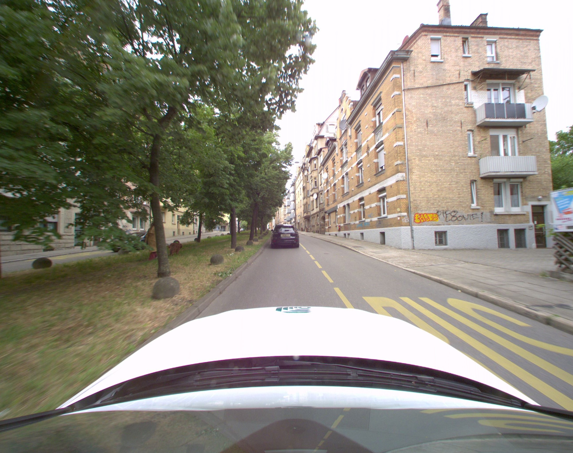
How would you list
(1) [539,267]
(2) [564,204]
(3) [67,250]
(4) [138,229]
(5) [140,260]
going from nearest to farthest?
(2) [564,204] → (1) [539,267] → (5) [140,260] → (3) [67,250] → (4) [138,229]

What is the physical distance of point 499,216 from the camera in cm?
1333

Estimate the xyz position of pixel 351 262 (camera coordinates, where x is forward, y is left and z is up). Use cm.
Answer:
(907, -259, -156)

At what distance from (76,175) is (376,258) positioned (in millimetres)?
10647

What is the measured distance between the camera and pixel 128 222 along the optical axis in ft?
17.3

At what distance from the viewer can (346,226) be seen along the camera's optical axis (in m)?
23.1

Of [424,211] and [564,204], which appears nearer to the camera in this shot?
[564,204]

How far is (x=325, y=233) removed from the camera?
108 feet

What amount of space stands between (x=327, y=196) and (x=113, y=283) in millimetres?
28553

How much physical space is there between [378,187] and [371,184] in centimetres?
128

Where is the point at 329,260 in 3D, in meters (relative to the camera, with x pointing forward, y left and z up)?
(9.65, -1.76, -1.54)

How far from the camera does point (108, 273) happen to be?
691 cm

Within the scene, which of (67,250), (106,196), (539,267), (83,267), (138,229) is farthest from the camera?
(138,229)

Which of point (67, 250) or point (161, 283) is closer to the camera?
point (161, 283)

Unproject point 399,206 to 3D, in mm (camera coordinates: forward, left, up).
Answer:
(13108, -6671, 1126)

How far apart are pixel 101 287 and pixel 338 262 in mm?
7717

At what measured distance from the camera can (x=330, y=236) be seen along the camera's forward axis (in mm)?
26062

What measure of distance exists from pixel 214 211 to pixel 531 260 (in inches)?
526

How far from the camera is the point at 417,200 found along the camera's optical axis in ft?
42.8

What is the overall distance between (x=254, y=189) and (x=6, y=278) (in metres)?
11.6

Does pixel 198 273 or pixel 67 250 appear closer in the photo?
pixel 198 273

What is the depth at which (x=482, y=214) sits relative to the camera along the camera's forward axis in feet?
43.5

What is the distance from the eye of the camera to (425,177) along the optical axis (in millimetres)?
13181
